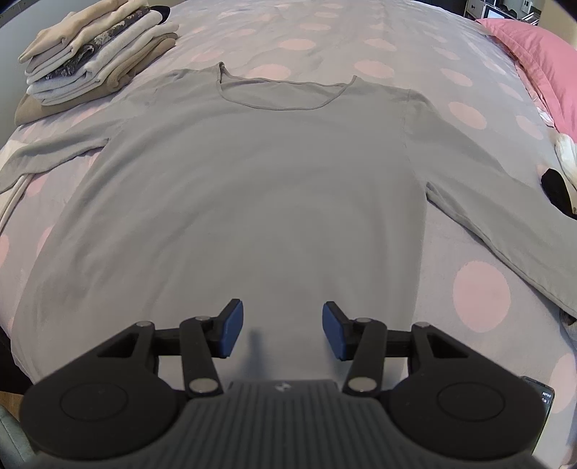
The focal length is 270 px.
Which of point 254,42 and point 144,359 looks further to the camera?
point 254,42

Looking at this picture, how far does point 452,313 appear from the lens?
0.627 feet

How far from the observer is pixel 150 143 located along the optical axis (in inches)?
11.55

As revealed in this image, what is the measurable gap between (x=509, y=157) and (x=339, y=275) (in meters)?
0.318

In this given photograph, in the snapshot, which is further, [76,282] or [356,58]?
[356,58]

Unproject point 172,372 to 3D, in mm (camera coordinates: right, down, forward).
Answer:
(-89, 99, 178)

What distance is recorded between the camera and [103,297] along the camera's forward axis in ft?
0.689

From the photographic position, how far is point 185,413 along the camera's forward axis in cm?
4.5

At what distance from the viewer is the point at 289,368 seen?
0.183 metres

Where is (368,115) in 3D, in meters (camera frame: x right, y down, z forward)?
(0.103, -0.164, 0.301)

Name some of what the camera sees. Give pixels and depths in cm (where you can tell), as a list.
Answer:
- pink pillow [533, 61]
- grey long-sleeved shirt [252, 173]: 26.2 cm

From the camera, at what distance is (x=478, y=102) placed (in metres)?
0.327

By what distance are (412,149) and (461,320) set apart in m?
0.194

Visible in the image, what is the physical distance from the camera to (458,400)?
4.5cm

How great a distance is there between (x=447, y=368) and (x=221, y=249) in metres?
0.199

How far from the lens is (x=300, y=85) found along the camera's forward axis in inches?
13.34

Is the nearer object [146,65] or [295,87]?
[295,87]
